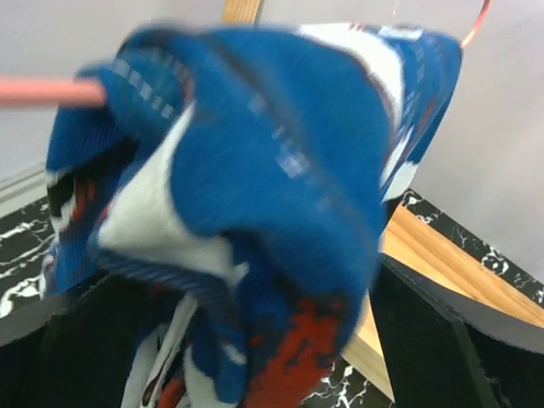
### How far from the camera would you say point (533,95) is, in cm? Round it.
About 58 centimetres from the camera.

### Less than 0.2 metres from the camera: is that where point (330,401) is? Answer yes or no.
No.

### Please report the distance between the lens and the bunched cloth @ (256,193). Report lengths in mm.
The bunched cloth @ (256,193) sits about 82 millimetres away.

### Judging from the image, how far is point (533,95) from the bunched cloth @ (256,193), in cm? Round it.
About 62 centimetres, straight-line.

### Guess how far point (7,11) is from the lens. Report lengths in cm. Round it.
About 44 centimetres.

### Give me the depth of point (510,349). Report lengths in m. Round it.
I'd say 0.07 metres.

